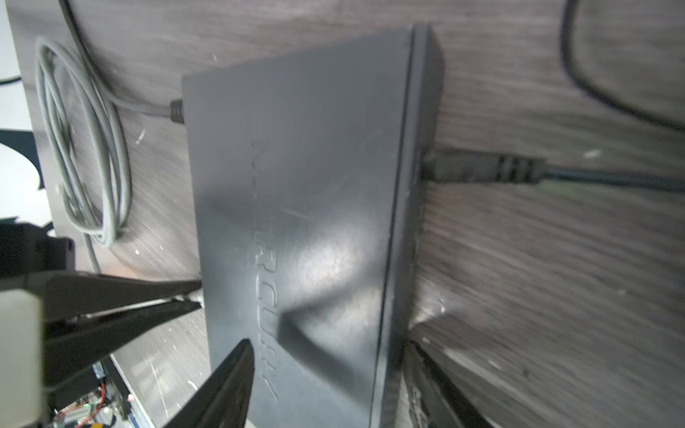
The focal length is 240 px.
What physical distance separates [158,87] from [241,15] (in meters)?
0.087

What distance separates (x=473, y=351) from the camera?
8.2cm

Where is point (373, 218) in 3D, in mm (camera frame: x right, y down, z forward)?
(12, 1, 66)

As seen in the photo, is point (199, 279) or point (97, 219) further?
point (97, 219)

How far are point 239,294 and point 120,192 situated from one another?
0.193 meters

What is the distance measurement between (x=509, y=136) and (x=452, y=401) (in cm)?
7.0

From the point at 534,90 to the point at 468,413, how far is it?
7.9 cm

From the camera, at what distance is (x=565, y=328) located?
67mm

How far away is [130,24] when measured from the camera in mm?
162

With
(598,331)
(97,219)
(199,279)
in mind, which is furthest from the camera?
(97,219)

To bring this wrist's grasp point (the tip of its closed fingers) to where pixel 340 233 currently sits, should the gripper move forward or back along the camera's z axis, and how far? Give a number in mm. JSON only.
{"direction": "back", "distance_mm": 22}

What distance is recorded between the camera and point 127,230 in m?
0.244

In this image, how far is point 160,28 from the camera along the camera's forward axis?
5.68 inches

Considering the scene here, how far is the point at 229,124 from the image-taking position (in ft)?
0.302

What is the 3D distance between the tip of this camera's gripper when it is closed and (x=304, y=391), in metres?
0.017

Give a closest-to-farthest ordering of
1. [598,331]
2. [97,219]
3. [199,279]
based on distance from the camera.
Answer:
[598,331] → [199,279] → [97,219]

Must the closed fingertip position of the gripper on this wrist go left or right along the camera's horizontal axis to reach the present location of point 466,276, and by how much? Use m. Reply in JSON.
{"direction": "right", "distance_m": 0.047}

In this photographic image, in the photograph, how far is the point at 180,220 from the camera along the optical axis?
17.8cm

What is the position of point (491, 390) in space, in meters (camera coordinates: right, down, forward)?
(0.056, 0.055, 0.081)

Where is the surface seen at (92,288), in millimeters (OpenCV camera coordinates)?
(-119, 34, 121)

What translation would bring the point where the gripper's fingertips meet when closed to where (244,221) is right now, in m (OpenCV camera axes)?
(-0.033, -0.048, 0.003)

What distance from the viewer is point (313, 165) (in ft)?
0.244

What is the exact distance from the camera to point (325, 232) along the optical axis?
0.248ft

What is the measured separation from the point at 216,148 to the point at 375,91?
0.070 m

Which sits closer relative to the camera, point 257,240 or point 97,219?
point 257,240

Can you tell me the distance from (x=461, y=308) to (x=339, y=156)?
6.4 cm

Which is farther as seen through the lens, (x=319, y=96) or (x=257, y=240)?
(x=257, y=240)
